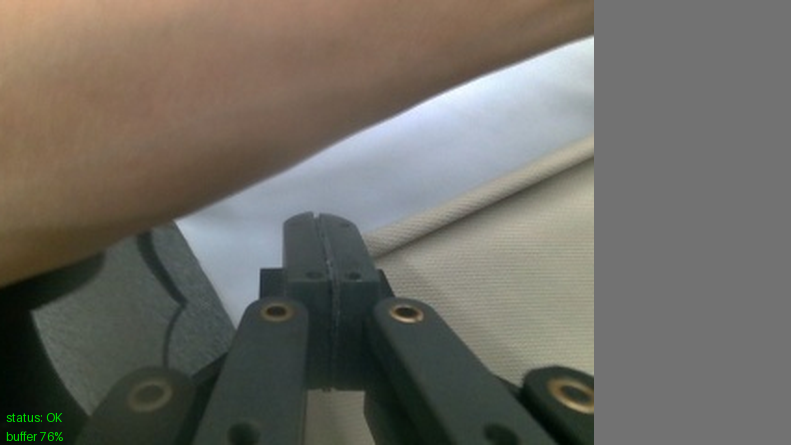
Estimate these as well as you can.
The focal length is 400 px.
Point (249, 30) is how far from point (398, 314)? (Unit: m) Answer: 0.066 m
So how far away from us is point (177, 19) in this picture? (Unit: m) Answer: 0.083 m
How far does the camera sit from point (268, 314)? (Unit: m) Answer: 0.071 m
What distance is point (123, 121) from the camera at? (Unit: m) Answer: 0.086 m
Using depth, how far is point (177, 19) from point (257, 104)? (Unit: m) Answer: 0.024 m
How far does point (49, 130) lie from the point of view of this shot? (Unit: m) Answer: 0.082 m
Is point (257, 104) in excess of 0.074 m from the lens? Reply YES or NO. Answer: YES
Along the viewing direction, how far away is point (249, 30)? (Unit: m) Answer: 0.087 m
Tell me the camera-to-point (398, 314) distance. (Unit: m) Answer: 0.073 m
